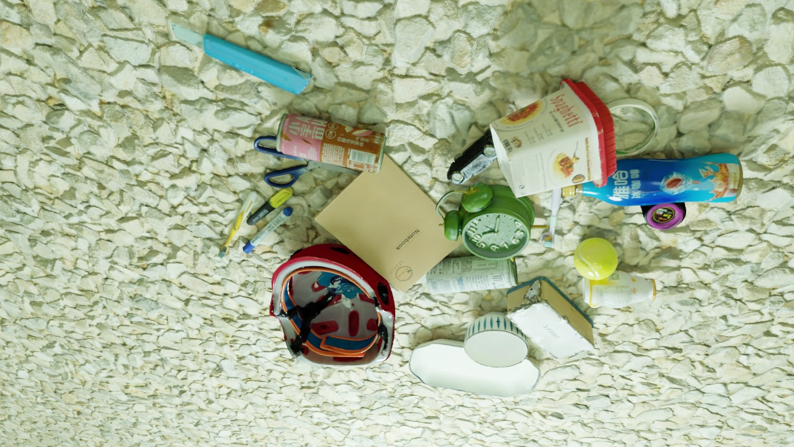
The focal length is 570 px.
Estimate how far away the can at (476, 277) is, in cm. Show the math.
Edge pixels: (425, 277), (516, 269)
Physical span ≈ 15.3 cm
Span in the image = sqrt((516 - 425)^2 + (277 - 269)^2) = 91 px
Distance from the camera = focal length * physical span / span in the image = 570 * 15.3 / 91 = 95.8 cm
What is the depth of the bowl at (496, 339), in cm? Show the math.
Edge pixels: (463, 344), (527, 344)
Physical span ≈ 11.8 cm
Span in the image = 527 - 463 = 64 px
Distance from the camera = focal length * physical span / span in the image = 570 * 11.8 / 64 = 105.1 cm
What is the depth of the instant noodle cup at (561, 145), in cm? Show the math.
Edge pixels: (492, 138), (614, 138)
Physical span ≈ 15.1 cm
Span in the image = 614 - 492 = 122 px
Distance from the camera = focal length * physical span / span in the image = 570 * 15.1 / 122 = 70.5 cm
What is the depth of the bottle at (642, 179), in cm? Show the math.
Edge pixels: (563, 188), (742, 180)
Physical span ≈ 24.1 cm
Span in the image = sqrt((742 - 563)^2 + (188 - 180)^2) = 179 px
Distance from the camera = focal length * physical span / span in the image = 570 * 24.1 / 179 = 76.7 cm
